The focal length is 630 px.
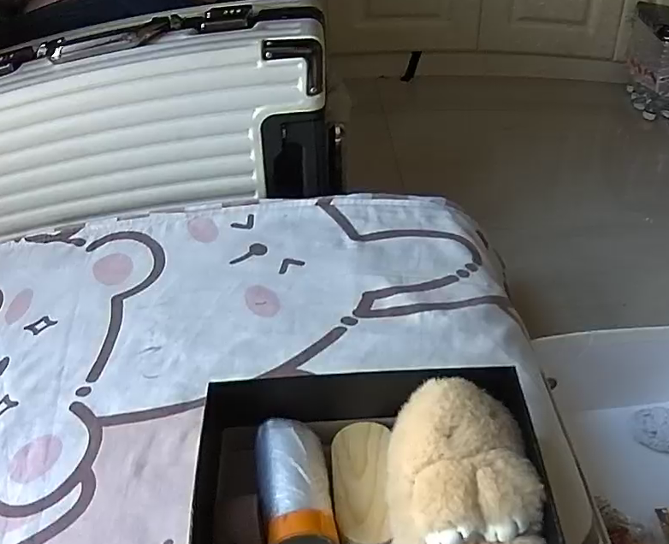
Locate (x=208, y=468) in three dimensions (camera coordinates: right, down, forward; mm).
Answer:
(-76, 109, 353)

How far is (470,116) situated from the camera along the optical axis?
4.163 ft

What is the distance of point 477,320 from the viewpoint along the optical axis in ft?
1.67

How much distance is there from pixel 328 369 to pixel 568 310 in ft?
1.38

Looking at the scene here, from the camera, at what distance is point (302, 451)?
1.196 ft

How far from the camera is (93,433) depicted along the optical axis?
17.26 inches

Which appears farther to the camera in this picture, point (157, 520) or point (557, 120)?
point (557, 120)

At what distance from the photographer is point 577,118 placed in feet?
4.15

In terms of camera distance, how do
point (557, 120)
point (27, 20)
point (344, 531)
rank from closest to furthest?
point (344, 531)
point (27, 20)
point (557, 120)

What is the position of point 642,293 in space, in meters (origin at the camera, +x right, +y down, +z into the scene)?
(0.406, 0.017, 0.782)

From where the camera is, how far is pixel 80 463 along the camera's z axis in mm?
418

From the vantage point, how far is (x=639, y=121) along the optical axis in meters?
1.27

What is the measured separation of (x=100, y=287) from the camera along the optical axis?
0.58 meters

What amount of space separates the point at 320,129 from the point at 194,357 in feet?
0.89

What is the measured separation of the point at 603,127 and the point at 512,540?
1.13 m

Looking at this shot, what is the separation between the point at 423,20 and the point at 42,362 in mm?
1164

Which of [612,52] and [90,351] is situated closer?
[90,351]

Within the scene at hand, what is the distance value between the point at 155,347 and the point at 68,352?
3.27 inches

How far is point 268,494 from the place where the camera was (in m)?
0.35

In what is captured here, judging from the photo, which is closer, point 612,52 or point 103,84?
point 103,84

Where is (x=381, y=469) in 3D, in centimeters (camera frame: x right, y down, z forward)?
(2.7, 11.7, 36.7)

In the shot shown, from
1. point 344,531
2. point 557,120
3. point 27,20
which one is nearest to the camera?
point 344,531

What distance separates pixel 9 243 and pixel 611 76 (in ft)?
4.41
